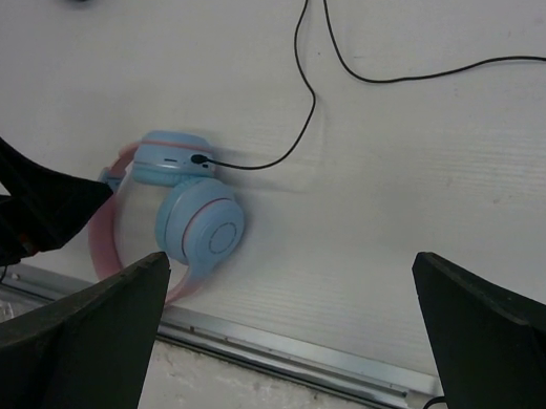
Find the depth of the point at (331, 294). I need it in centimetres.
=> 37.7 cm.
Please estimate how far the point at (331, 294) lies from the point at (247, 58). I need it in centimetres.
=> 26.1 cm.
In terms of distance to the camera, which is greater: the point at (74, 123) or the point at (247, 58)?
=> The point at (74, 123).
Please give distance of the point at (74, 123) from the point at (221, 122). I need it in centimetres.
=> 23.7 cm.
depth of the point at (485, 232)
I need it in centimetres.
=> 32.2 cm.
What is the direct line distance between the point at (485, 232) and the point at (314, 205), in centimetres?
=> 15.0 cm.
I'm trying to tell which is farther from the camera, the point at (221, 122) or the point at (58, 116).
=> The point at (58, 116).
